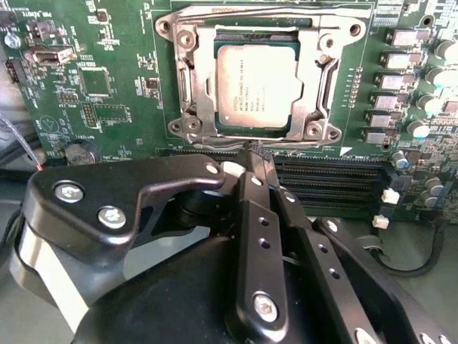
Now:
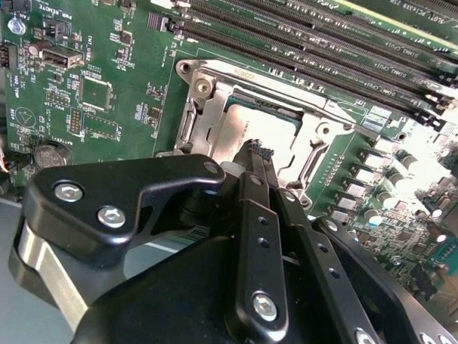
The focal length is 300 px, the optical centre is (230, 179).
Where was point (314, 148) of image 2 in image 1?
[323, 68]
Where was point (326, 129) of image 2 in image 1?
[329, 42]
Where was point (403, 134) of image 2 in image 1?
[429, 18]
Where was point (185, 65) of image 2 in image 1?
[164, 23]
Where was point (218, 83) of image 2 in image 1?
[199, 29]
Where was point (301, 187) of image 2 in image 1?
[322, 116]
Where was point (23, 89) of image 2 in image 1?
[39, 98]
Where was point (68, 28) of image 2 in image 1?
[51, 26]
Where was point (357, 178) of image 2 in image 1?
[383, 87]
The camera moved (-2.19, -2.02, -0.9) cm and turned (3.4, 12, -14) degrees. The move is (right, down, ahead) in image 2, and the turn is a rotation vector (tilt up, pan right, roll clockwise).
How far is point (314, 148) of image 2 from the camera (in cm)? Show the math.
Same point in image 1: (323, 68)
Lens distortion: small
Corrected for the turn = (323, 68) rotated by (-3.4, -12, 14) degrees = (277, 109)
Shift in y = 109 - 148 = -39 px
Pixels from centre = 109 - 179 = -70 px
Depth = (focal length * move down - pixels from centre * move ahead) / shift = (300 * (-2.02) - (-70) * (-0.9)) / (-39) = (-606 - 63) / (-39) = -669 / (-39) = 17.2 cm
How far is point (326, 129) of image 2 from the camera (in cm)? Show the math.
Same point in image 1: (329, 42)
Lens distortion: small
Corrected for the turn = (329, 42) rotated by (-3.4, -12, 14) degrees = (287, 88)
Shift in y = 88 - 129 = -41 px
Pixels from centre = 88 - 179 = -91 px
Depth = (focal length * move down - pixels from centre * move ahead) / shift = (300 * (-2.02) - (-91) * (-0.9)) / (-41) = (-606 - 81.9) / (-41) = -687.9 / (-41) = 16.8 cm
